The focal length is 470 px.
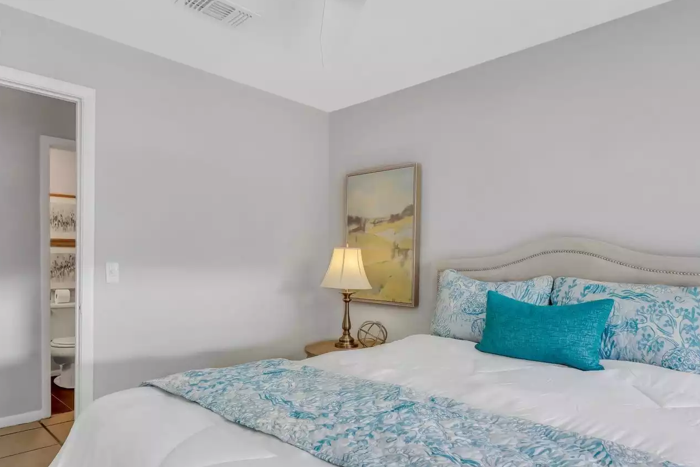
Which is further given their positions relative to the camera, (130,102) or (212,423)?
(130,102)

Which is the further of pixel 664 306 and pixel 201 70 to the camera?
pixel 201 70

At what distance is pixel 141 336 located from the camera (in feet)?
8.82

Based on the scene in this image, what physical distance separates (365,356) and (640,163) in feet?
5.22

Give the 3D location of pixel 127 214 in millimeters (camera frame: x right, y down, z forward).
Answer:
(-1254, -102, 2680)

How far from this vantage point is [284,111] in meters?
3.55

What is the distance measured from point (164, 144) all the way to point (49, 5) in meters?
0.83

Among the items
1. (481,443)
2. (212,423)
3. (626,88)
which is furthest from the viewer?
(626,88)

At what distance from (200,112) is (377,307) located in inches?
69.1

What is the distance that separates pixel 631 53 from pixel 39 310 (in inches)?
152

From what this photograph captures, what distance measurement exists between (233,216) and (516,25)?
200 cm

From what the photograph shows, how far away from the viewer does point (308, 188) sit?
3679 mm

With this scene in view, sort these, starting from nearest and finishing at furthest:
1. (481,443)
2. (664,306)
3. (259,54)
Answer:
1. (481,443)
2. (664,306)
3. (259,54)

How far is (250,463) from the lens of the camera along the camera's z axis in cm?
100

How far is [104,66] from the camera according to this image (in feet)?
8.63

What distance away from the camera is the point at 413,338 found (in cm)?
246

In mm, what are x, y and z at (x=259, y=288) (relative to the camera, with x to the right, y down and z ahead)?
(-638, 393, 3311)

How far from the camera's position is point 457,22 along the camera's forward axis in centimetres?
244

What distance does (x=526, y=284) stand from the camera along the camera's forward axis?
236 cm

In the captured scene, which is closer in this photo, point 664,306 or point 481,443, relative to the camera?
point 481,443

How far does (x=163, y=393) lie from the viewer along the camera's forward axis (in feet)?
4.98

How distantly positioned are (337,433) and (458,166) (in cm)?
223

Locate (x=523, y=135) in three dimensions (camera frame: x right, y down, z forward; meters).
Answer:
(0.98, -0.54, 2.73)
